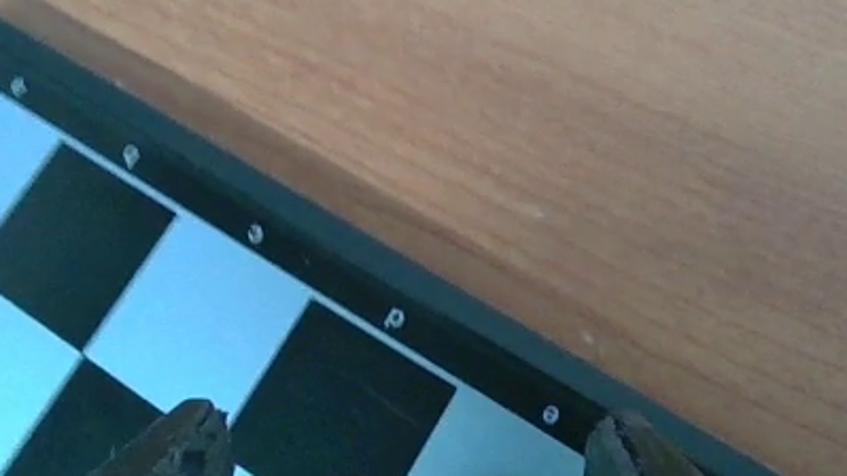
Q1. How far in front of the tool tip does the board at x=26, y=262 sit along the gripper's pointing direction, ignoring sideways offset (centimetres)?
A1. Roughly 6.4 cm.

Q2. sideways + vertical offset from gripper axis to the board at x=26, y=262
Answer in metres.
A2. Move 0.077 m left and 0.020 m down.

